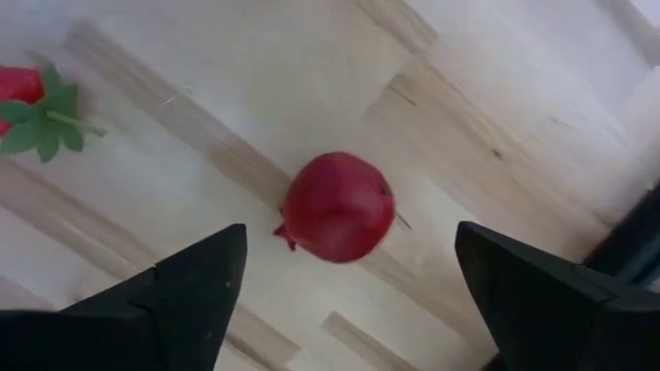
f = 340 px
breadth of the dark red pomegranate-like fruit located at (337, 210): 4.5 centimeters.
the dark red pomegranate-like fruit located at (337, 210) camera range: 12.8 centimeters.
